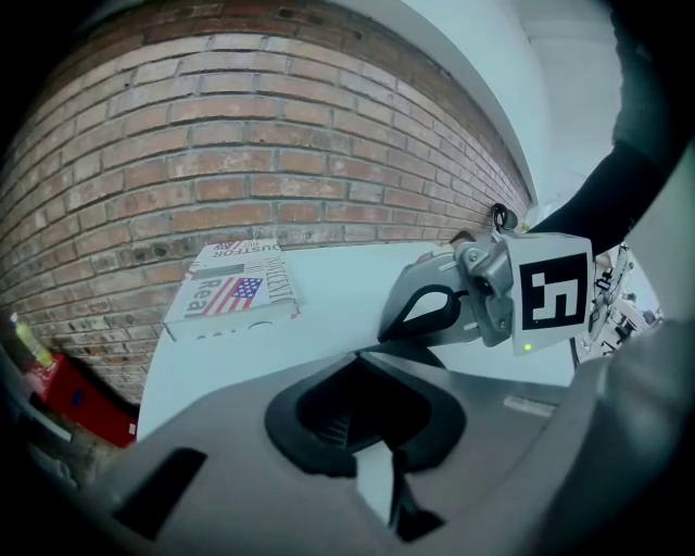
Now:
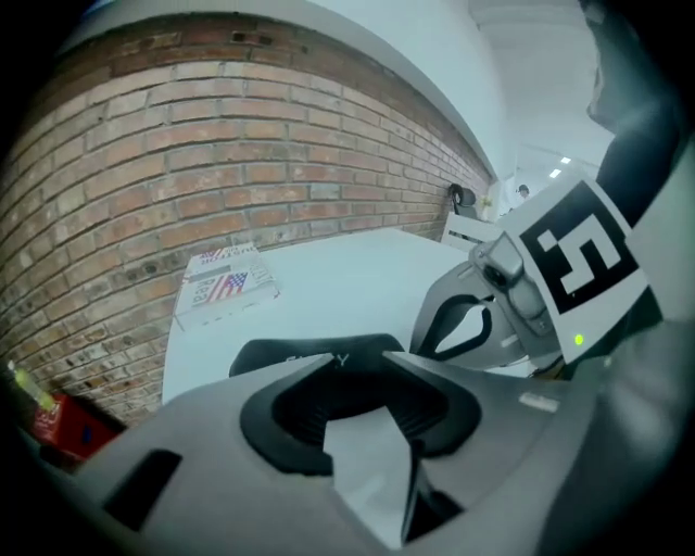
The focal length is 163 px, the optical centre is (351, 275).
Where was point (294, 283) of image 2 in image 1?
[319, 301]
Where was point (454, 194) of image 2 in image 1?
[496, 215]
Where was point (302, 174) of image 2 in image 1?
[343, 169]
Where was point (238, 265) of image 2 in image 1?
[254, 266]
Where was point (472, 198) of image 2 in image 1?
[515, 221]
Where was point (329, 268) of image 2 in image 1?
[363, 285]
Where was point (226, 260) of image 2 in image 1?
[242, 256]
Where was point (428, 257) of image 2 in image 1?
hidden
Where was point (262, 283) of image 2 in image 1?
[277, 300]
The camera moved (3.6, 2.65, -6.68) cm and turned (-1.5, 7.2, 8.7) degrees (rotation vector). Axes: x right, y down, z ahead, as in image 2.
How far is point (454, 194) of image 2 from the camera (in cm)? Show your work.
Match in image 1: (496, 215)
Lens distortion: too large to triangulate
Estimated depth ≈ 101.7 cm
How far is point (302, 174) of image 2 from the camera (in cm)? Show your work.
Match in image 1: (343, 169)
Lens distortion: too large to triangulate
Estimated depth ≈ 43.1 cm
